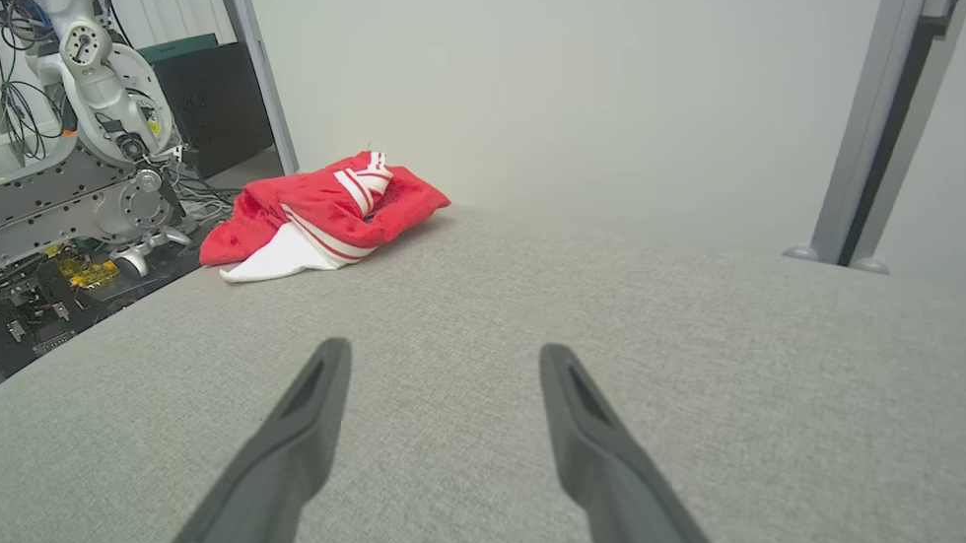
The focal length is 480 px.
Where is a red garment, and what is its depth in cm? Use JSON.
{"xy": [357, 189], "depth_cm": 41.3}
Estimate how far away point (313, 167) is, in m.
1.065
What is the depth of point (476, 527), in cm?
18.9
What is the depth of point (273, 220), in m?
0.435
